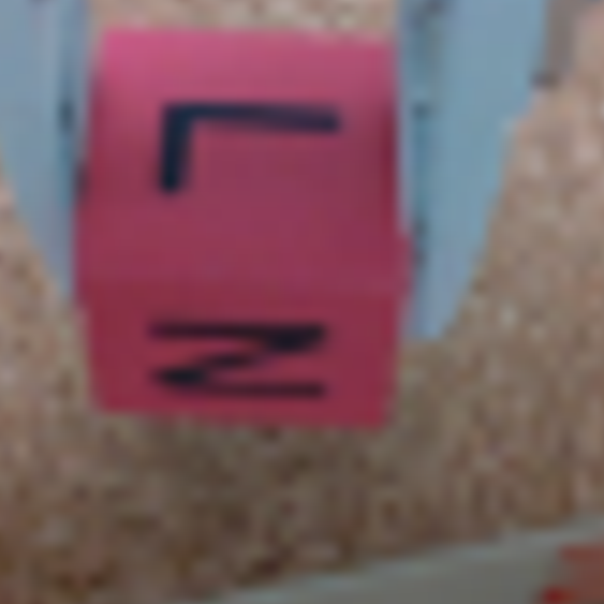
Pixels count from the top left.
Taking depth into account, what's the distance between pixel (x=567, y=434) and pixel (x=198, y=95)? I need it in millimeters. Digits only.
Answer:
82
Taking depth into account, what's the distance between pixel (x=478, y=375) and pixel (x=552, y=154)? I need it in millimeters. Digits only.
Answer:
44
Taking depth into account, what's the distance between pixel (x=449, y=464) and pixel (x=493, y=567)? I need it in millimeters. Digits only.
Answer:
17
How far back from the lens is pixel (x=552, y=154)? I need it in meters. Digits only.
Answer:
0.255
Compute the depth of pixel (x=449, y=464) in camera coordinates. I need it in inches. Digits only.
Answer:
8.9
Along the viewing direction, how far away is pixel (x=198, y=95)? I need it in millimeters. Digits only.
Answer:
184
